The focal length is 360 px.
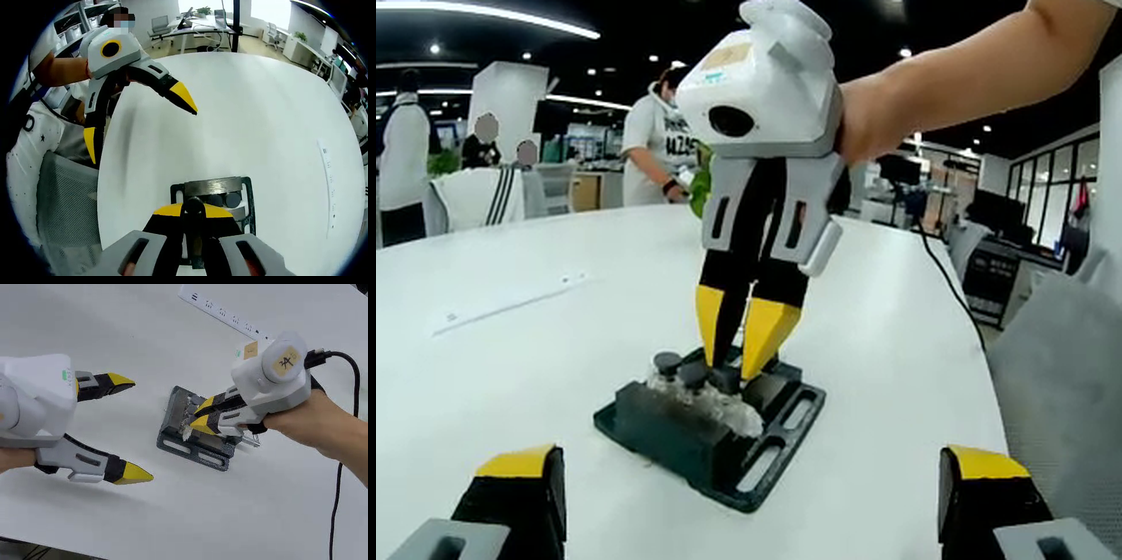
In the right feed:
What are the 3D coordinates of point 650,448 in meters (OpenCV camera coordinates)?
(-0.067, 0.113, 0.217)

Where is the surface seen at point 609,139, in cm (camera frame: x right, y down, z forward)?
(-228.4, -235.5, 531.2)

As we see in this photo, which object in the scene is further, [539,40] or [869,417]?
[539,40]

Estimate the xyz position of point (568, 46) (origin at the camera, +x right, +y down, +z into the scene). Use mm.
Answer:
(-2470, -3274, 3761)

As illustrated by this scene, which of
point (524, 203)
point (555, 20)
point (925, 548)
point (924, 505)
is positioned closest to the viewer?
point (925, 548)

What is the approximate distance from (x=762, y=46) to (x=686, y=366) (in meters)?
0.194

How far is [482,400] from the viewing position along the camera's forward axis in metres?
0.236

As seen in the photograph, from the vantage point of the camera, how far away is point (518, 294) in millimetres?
462

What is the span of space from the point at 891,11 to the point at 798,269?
3785 millimetres

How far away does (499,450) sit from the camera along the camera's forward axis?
194mm

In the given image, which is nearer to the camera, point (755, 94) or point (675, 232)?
point (755, 94)

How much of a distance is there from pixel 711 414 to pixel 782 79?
7.59 inches

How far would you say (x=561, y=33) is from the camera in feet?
10.974

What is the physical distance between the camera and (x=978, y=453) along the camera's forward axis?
84 mm

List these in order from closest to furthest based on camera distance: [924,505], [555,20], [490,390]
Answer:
1. [924,505]
2. [490,390]
3. [555,20]

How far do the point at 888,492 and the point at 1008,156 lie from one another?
6964mm

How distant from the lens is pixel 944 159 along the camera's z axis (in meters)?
5.241

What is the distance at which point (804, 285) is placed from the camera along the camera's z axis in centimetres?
19.6

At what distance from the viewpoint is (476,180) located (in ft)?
2.884

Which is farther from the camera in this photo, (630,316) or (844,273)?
(844,273)

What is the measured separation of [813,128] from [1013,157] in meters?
7.010

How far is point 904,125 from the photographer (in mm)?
208

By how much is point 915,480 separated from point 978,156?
6.820 m
